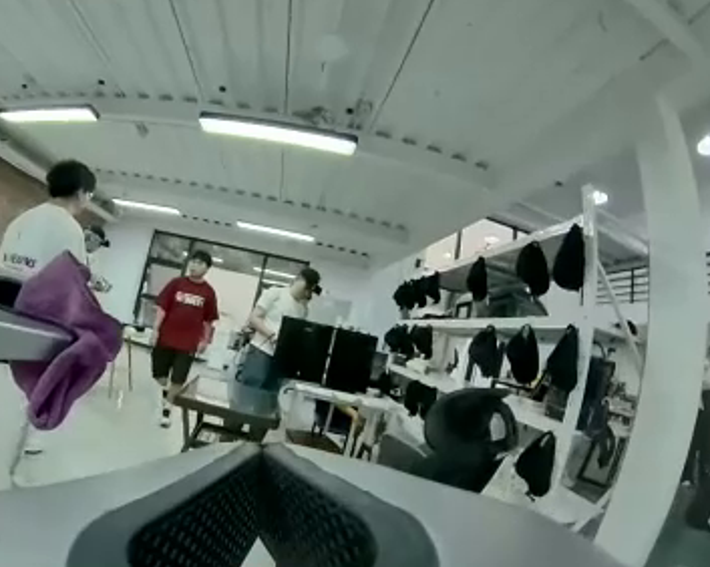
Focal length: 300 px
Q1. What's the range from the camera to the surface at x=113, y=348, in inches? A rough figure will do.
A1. 7in

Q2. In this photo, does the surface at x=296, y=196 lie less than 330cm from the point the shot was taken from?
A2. No

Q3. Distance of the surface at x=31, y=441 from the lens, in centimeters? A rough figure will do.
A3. 115cm

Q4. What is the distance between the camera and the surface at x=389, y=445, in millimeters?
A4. 1330mm

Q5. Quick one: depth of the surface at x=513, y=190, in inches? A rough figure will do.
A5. 104in

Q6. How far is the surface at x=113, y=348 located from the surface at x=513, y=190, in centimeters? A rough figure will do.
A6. 307cm

